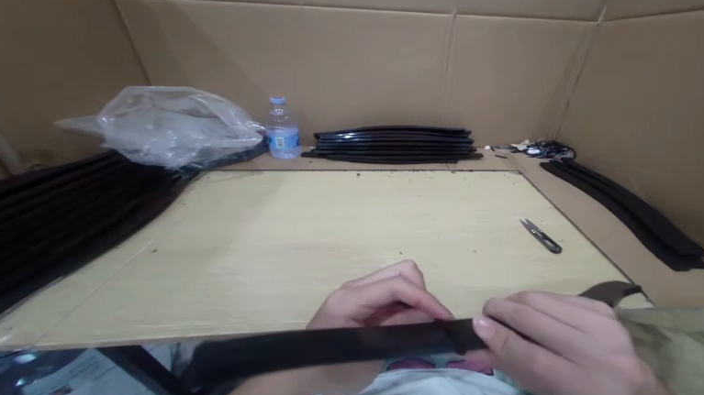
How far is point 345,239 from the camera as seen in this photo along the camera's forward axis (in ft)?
1.582

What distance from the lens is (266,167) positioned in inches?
29.39

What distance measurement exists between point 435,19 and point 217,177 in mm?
678

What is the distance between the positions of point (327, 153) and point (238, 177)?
20.5cm

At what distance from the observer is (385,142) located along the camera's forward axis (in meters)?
0.728

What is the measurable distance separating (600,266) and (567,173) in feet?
1.139

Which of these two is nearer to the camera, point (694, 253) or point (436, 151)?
point (694, 253)

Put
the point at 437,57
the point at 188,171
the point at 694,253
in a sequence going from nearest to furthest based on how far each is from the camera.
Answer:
the point at 694,253, the point at 437,57, the point at 188,171

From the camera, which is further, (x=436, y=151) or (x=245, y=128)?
(x=436, y=151)

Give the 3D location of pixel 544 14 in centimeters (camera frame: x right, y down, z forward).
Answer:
(43.6, -56.1, 50.9)

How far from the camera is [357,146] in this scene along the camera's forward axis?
738mm

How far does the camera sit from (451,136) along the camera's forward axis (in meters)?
0.720

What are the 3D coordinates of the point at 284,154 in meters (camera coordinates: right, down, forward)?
(-0.163, -0.150, 0.766)

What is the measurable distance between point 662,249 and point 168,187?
0.882 metres

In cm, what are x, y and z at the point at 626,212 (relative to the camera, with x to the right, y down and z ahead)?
(50.7, 4.2, 46.2)

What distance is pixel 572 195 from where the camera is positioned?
0.531 meters

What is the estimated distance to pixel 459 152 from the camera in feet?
2.372

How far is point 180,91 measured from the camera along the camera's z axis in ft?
1.934

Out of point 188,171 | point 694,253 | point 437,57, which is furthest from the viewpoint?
point 188,171

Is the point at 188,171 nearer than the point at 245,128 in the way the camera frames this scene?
No

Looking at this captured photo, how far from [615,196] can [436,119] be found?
48.6 centimetres

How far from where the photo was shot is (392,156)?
0.735 meters

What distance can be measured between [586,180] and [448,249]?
43.0 cm
